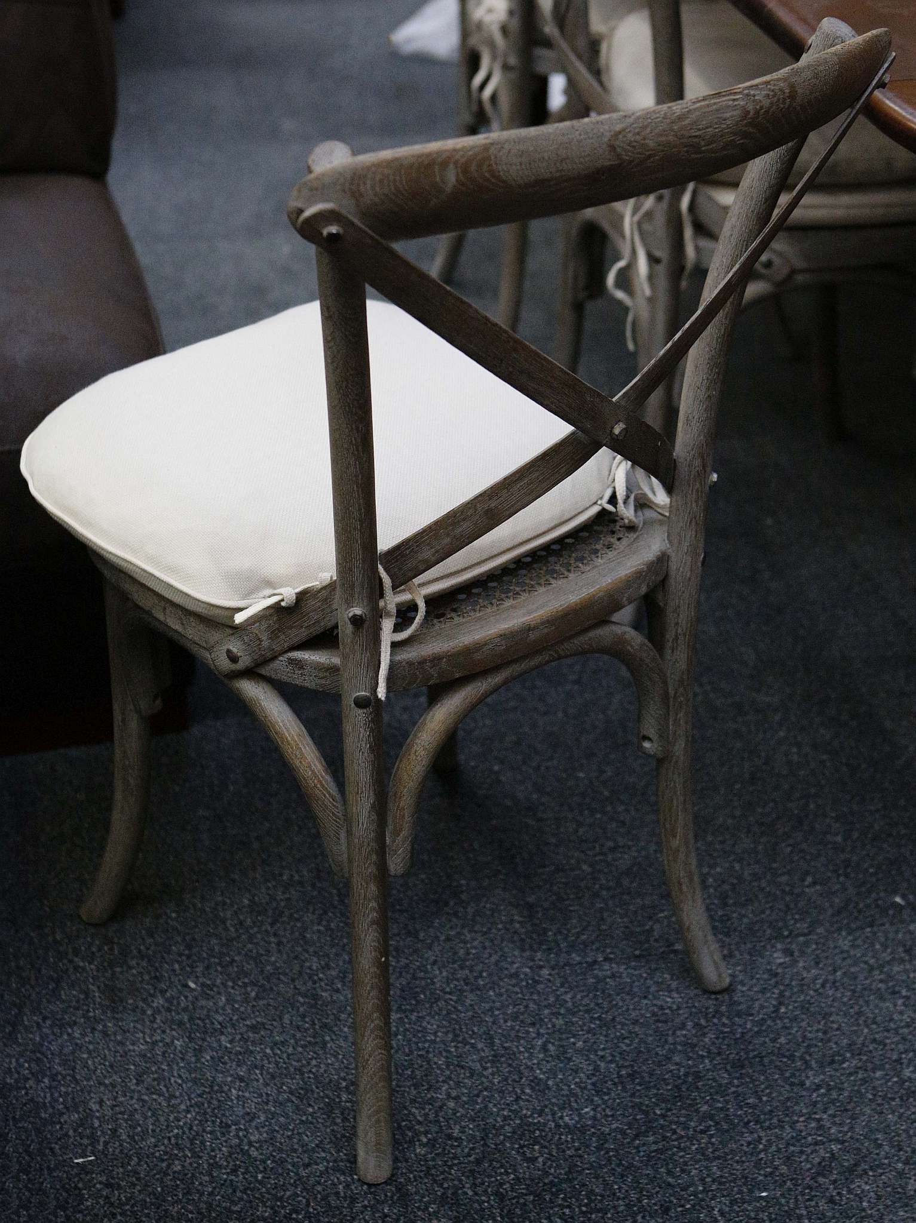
range the fabric tie string at (389, 625) to the wooden chair at (530, 586) ... 0.5 ft
farther target (the fabric tie string at (389, 625), point (413, 981)) ... point (413, 981)
farther item, point (21, 931) vs point (208, 584) ... point (21, 931)
the wooden chair at (530, 586) camera distance ... 4.7 ft
measured depth of point (571, 586) ... 4.7 ft
distance point (21, 931) to point (571, 586) ... 2.1 ft
